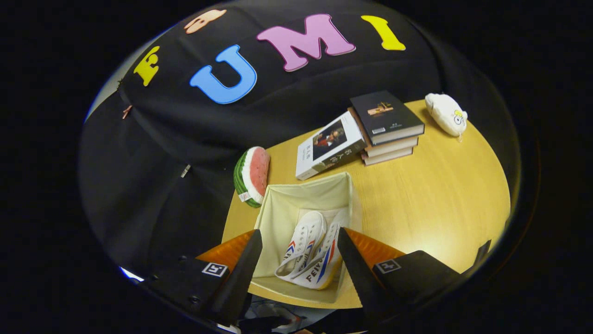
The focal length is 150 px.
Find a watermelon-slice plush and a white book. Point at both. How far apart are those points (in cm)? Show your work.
Watermelon-slice plush: at (252, 175), depth ≈ 55.3 cm
White book: at (330, 150), depth ≈ 45.1 cm
Gap in the image plane ≈ 28.6 cm
Depth gap = 55.3 - 45.1 = 10.2 cm
Total distance = √(gap in the image plane² + depth gap²) = √(28.6² + 10.2²) = 30.4 cm
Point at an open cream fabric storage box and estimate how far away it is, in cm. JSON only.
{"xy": [301, 194], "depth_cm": 35.7}
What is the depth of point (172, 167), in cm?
74.0
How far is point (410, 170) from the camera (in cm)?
36.2
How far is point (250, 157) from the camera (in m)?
0.59
